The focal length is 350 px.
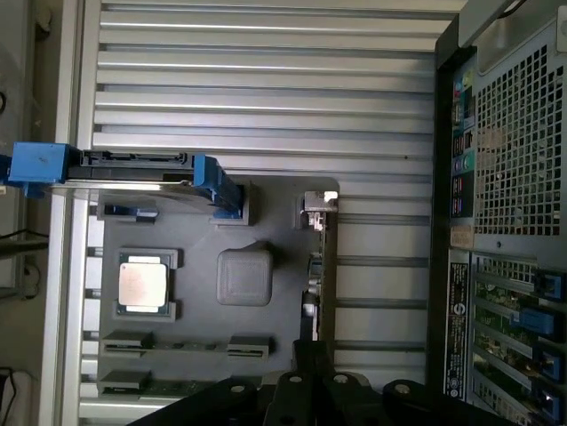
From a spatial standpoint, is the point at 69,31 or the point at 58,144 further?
the point at 69,31

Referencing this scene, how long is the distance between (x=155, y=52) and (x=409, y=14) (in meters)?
0.249

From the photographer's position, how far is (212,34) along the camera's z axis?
0.339 meters

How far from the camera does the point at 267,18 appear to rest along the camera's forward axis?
13.34 inches

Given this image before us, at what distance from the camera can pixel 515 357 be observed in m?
0.229

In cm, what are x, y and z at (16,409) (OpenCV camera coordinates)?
(-88.4, 65.0, 113.8)

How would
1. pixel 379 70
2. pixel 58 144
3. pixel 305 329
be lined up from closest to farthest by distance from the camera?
1. pixel 58 144
2. pixel 305 329
3. pixel 379 70

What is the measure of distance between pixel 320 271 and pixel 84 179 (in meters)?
0.157

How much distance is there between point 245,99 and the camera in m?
0.335

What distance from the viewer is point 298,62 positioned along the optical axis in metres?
0.336

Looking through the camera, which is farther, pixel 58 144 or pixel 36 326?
pixel 36 326

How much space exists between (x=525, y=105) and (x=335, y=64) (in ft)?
0.568

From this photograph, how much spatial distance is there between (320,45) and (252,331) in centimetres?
27.6

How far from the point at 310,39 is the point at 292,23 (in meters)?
0.024

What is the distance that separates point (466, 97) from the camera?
11.36 inches

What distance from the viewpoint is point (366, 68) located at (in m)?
0.334

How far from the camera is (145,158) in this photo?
0.176 metres

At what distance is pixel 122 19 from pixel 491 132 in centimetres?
34.8

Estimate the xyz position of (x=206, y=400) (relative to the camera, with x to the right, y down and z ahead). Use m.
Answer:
(-0.021, 0.050, 0.092)

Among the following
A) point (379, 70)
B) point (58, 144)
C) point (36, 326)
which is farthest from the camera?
point (36, 326)

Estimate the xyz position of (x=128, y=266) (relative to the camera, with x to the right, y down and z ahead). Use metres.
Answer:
(-0.135, 0.047, 0.303)

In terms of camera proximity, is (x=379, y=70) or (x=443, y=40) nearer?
(x=443, y=40)

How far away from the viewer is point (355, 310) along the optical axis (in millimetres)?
323
